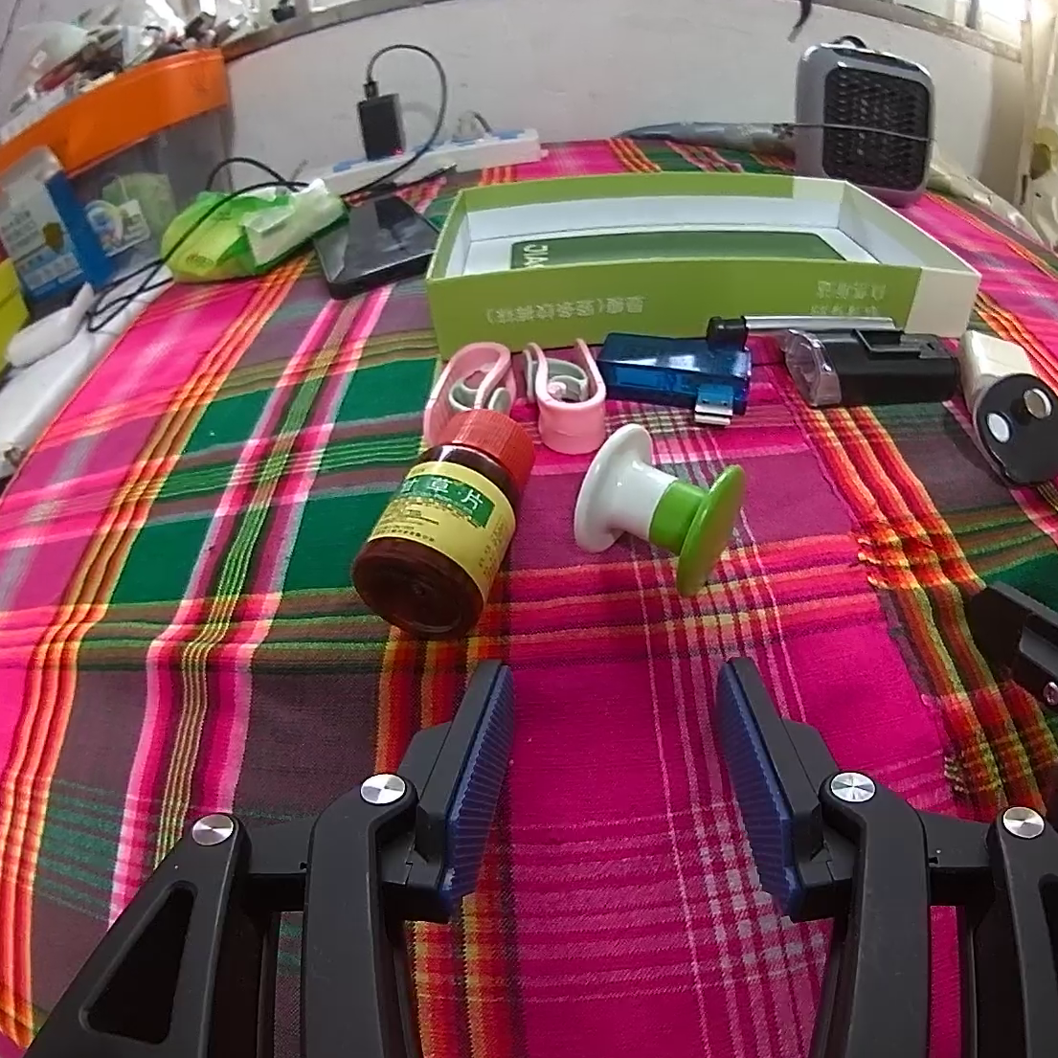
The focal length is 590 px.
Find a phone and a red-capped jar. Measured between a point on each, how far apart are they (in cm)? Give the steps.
Phone: pixel (386, 241), depth ≈ 31.3 cm
Red-capped jar: pixel (423, 570), depth ≈ 12.0 cm
Gap across the image ≈ 20.7 cm
Depth gap = 31.3 - 12.0 = 19.3 cm
Total distance = sqrt(gap across the image^2 + depth gap^2) = sqrt(20.7^2 + 19.3^2) = 28.3 cm
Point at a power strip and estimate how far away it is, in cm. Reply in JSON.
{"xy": [504, 146], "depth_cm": 46.7}
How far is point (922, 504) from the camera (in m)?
0.165
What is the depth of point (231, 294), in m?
0.311
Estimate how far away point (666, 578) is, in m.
0.149
